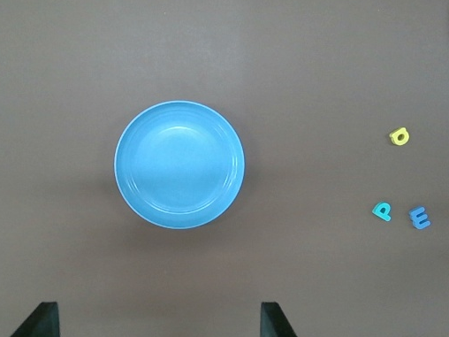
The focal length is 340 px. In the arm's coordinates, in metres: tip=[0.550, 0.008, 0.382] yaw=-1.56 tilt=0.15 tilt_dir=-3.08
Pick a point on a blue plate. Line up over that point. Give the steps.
Blue plate: at (178, 156)
Spot straight below the gripper: (173, 162)
Error right in the image ≈ 0.007 m
Error up in the image ≈ 0.009 m
Image right, in the arm's axes = (cos(yaw), sin(yaw)) = (cos(-1.56), sin(-1.56)) = (0.011, -1.000)
Image up, in the arm's axes = (-sin(yaw), cos(yaw)) = (1.000, 0.011)
Move = error right × image right + error up × image up = 0.007 × (0.011, -1.000) + 0.009 × (1.000, 0.011) = (0.009, -0.007) m
Target = tip + move = (0.550, 0.008) + (0.009, -0.007) = (0.559, 0.001) m
Distance to move = √(0.009² + (-0.007)²) = 0.011 m
Lined up already (within 0.02 m)? 0.011 < 0.02, so yes
